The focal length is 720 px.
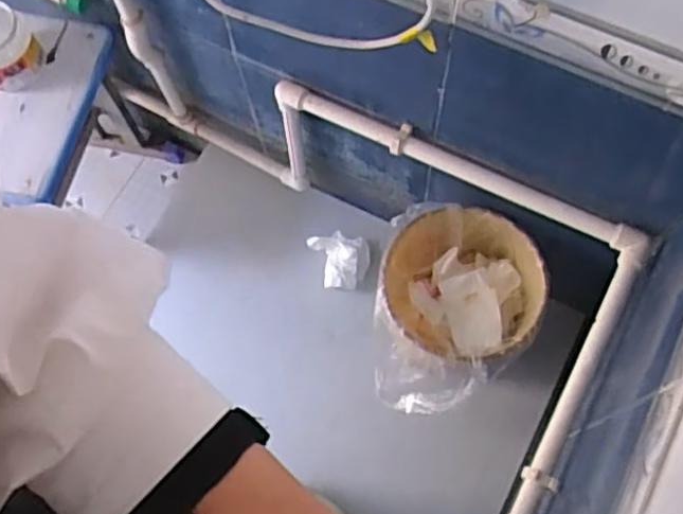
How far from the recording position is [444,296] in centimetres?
113.5

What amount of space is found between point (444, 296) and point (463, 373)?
14.9 centimetres

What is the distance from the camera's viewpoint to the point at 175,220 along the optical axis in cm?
143.4

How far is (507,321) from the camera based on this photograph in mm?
1164

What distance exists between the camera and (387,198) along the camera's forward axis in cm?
126.8

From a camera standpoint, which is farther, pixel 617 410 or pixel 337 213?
pixel 337 213

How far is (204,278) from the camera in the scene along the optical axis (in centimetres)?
139.2

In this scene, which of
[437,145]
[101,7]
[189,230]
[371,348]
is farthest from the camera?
[189,230]

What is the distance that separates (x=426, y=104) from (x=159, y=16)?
0.442 meters

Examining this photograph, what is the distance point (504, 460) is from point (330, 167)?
622 mm

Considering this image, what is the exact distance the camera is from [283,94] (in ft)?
3.472

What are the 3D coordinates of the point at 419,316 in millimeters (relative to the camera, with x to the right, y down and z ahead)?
(121, 92, 1118)

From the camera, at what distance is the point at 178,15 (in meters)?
1.068

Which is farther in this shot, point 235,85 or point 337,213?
point 337,213

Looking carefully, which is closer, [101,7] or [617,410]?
[617,410]

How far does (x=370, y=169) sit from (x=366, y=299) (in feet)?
0.816

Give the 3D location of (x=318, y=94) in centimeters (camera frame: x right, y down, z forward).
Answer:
(-3.3, -23.2, 103.5)

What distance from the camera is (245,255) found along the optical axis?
1.377 metres

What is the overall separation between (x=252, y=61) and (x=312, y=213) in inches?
13.81

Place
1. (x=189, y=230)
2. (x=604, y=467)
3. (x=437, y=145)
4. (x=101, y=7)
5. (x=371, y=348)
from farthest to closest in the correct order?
(x=189, y=230), (x=371, y=348), (x=101, y=7), (x=437, y=145), (x=604, y=467)

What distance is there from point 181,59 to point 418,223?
467 mm

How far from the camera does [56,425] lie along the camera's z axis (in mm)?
268

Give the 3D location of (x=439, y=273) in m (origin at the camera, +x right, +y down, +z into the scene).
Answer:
(0.154, 0.027, 1.133)
